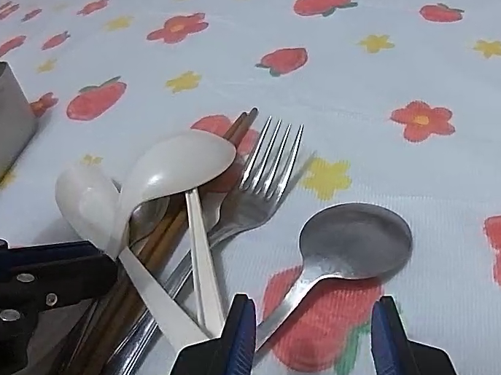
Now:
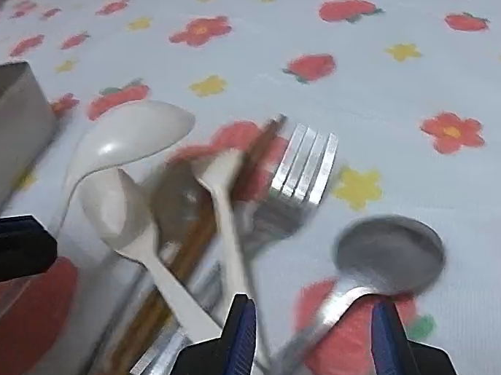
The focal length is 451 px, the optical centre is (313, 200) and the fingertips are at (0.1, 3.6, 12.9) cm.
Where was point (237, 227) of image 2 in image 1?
[207, 219]
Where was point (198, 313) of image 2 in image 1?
[171, 306]
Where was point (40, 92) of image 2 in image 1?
[20, 91]
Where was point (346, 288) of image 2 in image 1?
[313, 276]
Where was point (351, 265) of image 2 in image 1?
[317, 253]
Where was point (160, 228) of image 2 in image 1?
[132, 221]
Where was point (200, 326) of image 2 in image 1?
[173, 318]
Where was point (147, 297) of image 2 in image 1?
[120, 290]
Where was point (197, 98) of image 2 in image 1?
[171, 94]
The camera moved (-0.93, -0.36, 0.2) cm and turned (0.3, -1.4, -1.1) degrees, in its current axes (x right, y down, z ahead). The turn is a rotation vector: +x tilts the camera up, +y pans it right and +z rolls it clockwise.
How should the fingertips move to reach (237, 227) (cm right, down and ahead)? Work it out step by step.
In image 1: (207, 219)
Lens distortion: small
With the camera's turn undone = (207, 219) rotated by (-0.3, 1.4, 1.1) degrees = (218, 219)
Parallax in x = 218 - 237 = -19 px
Pixels from centre = 218 - 313 = -95 px
Depth = (focal length * move right - pixels from centre * move ahead) / parallax = (451 * (-0.93) - (-95) * 0.2) / (-19) = (-419.43 - (-19)) / (-19) = -400.43 / (-19) = 21.1 cm
Right of the camera = (x - centre x) * depth / focal length = (237 - 313) * 21.1 / 451 = -3.6 cm
Down from the camera = (y - centre y) * depth / focal length = (227 - 200) * 21.1 / 451 = 1.3 cm
From the fingertips = (right, down, depth) - fingertips = (-3.6, 1.3, 21.1) - (0.1, 3.6, 12.9) = (-3.7, -2.3, 8.2) cm
Between the fingers? no
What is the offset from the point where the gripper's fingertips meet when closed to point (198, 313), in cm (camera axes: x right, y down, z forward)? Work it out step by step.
In image 1: (171, 306)
Lens distortion: too large to triangulate
Depth by eye ≈ 17.2 cm
Right of the camera ≈ -4.6 cm
Down from the camera ≈ 4.5 cm
From the fingertips = (right, down, depth) - fingertips = (-4.6, 4.5, 17.2) - (0.1, 3.6, 12.9) = (-4.7, 0.9, 4.3) cm
Between the fingers? no
